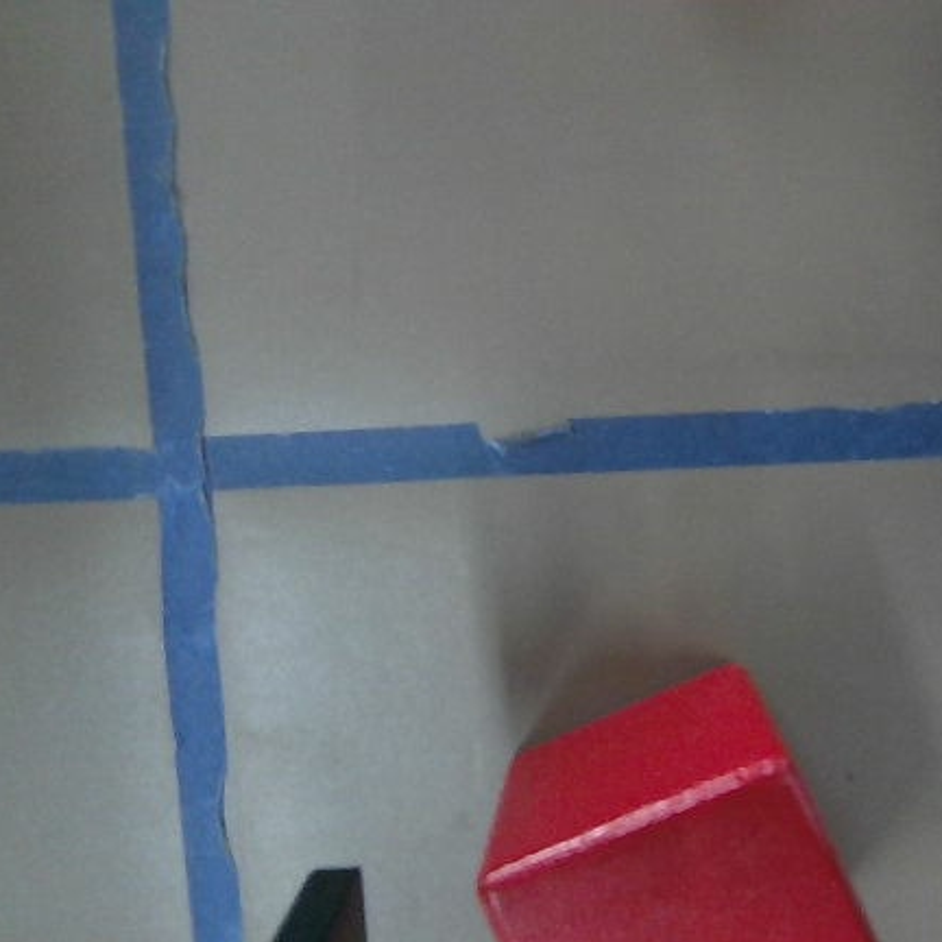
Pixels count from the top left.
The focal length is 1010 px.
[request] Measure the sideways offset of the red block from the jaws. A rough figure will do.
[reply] Right: 1 mm
